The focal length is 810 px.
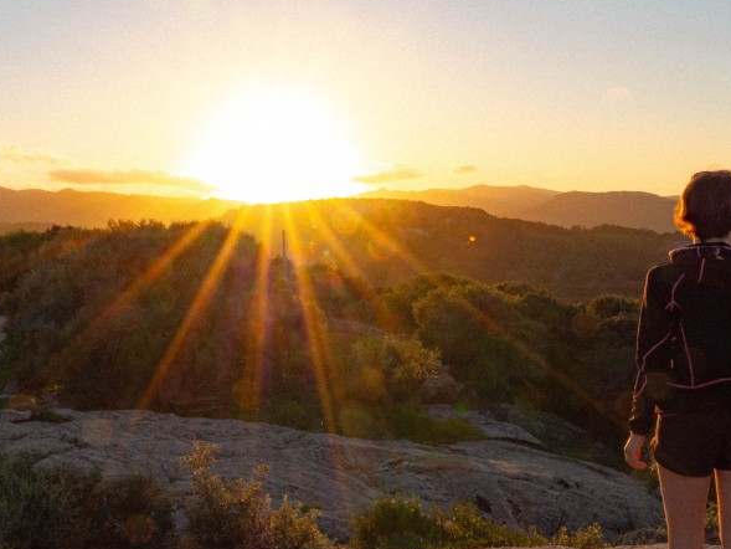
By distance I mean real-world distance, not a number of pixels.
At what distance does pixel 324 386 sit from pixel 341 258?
50712 millimetres

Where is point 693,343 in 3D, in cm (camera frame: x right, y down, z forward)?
(118, 25, 294)

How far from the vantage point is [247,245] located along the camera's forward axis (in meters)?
19.6

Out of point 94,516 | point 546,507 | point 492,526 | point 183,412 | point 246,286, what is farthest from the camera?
point 246,286

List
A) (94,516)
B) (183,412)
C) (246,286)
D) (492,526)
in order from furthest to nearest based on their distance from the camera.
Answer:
(246,286) → (183,412) → (492,526) → (94,516)

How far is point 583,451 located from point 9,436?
11.8m

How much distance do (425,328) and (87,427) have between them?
12.1 meters

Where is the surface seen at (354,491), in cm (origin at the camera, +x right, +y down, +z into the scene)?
(-14, 278, 1030)

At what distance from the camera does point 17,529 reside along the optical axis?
21.4 feet

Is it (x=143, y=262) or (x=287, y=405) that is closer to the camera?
(x=287, y=405)

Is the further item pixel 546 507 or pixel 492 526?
pixel 546 507

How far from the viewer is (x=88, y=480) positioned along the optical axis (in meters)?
7.50

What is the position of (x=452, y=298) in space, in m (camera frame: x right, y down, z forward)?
(2.56, 0.73, 24.02)

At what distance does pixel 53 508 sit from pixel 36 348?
982cm

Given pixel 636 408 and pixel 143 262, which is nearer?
pixel 636 408

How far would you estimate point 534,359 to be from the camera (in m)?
21.7

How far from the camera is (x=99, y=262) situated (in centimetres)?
1824

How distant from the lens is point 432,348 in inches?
817

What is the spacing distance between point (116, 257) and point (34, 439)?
27.9 feet

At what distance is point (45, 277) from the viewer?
18.1 m

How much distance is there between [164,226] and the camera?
20017 millimetres

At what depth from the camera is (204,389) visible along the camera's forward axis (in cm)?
1511

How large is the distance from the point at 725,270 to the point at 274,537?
5449mm
